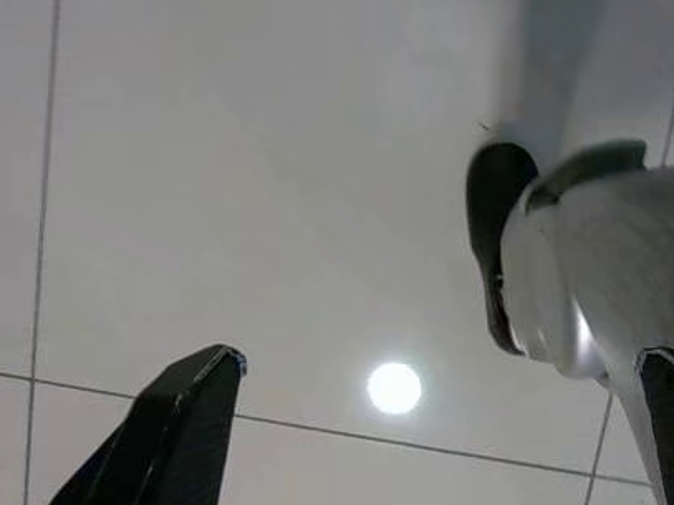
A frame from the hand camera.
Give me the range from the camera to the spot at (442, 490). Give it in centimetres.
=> Close to 61.4 cm.
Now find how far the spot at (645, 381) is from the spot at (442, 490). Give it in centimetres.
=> 54.8 cm or so.
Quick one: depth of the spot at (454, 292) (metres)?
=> Depth: 0.588 m.
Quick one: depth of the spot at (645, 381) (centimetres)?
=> It's about 10.7 cm away.
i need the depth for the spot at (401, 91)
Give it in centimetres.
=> It's about 57.2 cm away.
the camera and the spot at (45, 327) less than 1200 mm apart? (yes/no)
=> Yes.
